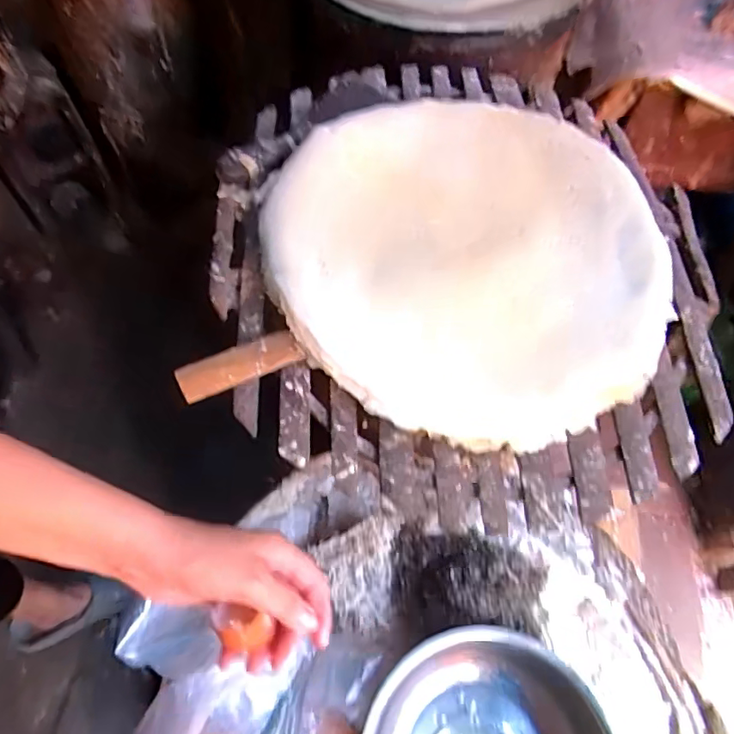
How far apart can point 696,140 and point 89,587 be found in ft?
4.61

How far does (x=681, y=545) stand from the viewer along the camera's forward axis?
122.0 centimetres

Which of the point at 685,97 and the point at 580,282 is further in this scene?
the point at 685,97

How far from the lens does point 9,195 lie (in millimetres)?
1362

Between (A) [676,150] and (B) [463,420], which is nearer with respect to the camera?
(B) [463,420]

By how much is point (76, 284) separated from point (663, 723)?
5.056 feet

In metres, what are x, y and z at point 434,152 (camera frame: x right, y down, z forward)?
(0.064, -0.202, 0.514)

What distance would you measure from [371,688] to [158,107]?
1.33m

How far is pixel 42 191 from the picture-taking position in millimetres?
1414

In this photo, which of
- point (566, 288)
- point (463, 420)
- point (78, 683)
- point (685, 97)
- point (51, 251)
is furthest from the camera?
point (51, 251)

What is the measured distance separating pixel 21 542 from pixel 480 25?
680 millimetres

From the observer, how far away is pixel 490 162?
522 mm

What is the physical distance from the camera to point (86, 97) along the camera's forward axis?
129.4 centimetres

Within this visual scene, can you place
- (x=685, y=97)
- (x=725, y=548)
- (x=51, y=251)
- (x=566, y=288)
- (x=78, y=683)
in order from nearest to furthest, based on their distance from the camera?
1. (x=566, y=288)
2. (x=685, y=97)
3. (x=78, y=683)
4. (x=725, y=548)
5. (x=51, y=251)

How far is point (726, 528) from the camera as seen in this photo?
1.12 metres

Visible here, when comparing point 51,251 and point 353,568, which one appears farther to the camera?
point 51,251

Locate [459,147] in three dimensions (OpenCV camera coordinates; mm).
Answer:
(88, -210, 522)

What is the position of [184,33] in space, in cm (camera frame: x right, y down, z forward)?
(-38.8, -70.8, 116.0)

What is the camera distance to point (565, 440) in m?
0.43

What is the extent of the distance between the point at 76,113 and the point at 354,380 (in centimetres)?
132.2

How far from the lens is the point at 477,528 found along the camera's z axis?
529 mm

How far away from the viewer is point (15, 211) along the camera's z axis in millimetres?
1387

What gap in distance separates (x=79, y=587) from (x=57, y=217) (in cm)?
97.6
